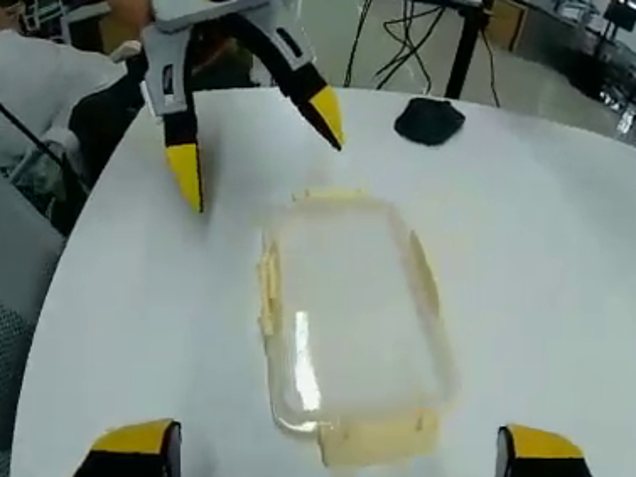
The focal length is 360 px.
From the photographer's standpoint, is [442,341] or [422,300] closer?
[442,341]

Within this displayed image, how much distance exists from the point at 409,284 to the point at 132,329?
0.192 m

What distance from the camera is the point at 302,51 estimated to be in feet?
0.739

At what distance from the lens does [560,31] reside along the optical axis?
2.862 meters

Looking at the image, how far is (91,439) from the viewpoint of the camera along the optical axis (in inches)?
6.02

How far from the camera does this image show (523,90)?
7.855 feet

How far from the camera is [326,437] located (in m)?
0.169

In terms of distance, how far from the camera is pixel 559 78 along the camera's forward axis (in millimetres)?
2973

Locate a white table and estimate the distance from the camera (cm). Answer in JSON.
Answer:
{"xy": [601, 280], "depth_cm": 25.6}

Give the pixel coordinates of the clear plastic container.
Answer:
(348,314)

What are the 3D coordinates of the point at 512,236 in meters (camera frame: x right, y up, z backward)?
(0.173, 0.003, -0.284)

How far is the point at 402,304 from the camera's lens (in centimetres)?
23.2

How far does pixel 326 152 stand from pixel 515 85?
2.919 meters

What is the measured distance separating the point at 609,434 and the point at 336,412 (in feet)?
0.671

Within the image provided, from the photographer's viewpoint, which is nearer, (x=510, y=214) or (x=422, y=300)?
(x=422, y=300)

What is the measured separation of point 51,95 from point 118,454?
773 millimetres

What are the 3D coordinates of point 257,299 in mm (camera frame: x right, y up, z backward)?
(-40, -40, -229)

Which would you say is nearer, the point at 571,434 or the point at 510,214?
the point at 571,434

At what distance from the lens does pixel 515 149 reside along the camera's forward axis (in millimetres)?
394
